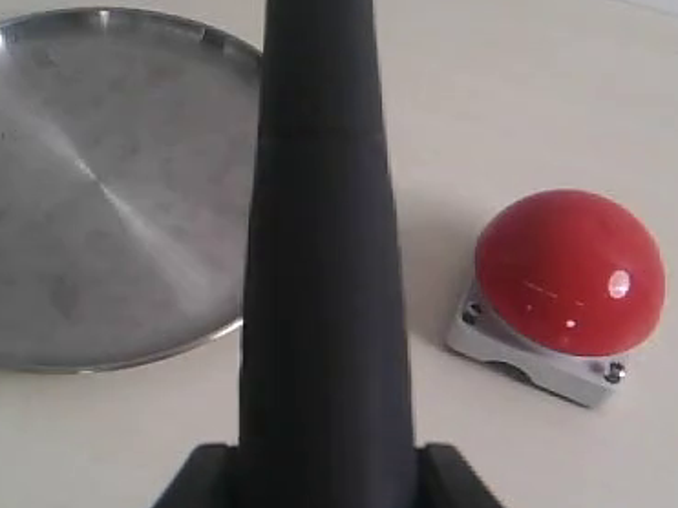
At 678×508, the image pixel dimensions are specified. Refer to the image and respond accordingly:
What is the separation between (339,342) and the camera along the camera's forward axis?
3.90 inches

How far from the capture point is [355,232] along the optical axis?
108mm

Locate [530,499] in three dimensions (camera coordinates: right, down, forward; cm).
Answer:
(8.9, 11.4, 42.0)

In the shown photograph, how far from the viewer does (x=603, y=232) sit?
0.425 meters

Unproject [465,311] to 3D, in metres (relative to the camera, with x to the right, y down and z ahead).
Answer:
(0.062, 0.029, 0.448)

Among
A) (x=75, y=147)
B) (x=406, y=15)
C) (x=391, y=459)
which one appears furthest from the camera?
(x=406, y=15)

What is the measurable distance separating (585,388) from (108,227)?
26.2cm

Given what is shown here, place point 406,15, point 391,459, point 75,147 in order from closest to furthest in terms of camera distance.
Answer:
point 391,459
point 75,147
point 406,15

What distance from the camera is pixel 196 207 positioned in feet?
1.653

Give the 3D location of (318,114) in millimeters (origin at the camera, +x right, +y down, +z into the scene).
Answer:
(-3, -18, 118)

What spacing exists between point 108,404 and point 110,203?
0.122 m

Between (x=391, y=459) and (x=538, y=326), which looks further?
(x=538, y=326)

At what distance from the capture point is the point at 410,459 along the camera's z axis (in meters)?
0.096

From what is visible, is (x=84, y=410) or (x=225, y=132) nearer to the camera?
(x=84, y=410)

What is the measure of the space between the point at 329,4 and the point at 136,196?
1.273 feet

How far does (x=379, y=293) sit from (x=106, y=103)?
0.475 m

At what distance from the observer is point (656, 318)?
1.431 ft

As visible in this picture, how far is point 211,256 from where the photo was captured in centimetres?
48.3

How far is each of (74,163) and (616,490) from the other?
337mm

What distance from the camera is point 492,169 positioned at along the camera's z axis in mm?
551

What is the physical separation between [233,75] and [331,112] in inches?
18.21

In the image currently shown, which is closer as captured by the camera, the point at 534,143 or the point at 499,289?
the point at 499,289

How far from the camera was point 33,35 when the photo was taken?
1.878 ft
